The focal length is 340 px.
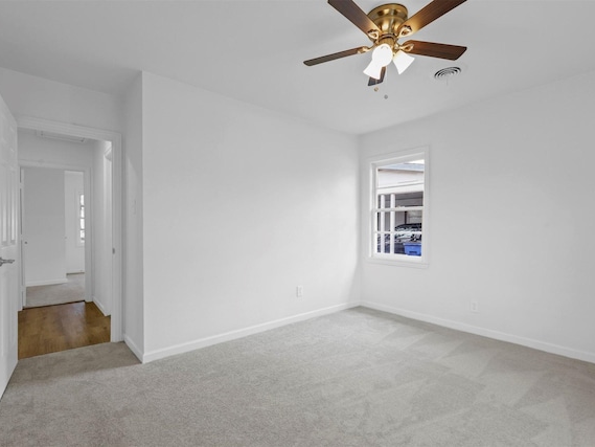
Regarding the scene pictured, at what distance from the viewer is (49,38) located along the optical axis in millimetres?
2466

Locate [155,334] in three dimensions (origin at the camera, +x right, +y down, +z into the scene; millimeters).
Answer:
(-1285, 1002, 3072)

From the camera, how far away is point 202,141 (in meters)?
3.37

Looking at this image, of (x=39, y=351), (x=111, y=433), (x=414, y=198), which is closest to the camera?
(x=111, y=433)

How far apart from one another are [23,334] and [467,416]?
447cm

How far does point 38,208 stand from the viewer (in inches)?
265

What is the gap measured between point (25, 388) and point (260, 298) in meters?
2.13

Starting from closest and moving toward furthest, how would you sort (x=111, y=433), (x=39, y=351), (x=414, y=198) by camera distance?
(x=111, y=433) → (x=39, y=351) → (x=414, y=198)

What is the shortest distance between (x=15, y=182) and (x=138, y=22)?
1867 millimetres

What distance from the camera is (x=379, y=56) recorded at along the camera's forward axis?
81.8 inches

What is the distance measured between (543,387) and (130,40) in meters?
4.00

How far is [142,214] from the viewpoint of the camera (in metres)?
3.02

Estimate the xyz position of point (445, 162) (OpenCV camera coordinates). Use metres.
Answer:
(1.77, -0.72, 4.06)

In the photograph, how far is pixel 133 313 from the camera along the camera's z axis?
328cm

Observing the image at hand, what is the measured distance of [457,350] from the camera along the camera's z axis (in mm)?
3304

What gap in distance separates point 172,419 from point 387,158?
3872 millimetres

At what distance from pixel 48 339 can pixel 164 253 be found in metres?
1.80

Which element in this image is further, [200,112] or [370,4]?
[200,112]

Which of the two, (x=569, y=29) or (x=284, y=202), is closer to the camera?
(x=569, y=29)

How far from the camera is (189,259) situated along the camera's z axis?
3292mm

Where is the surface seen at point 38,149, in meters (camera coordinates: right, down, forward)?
(-3.61, -1.03, 4.72)

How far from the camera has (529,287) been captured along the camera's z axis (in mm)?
3405
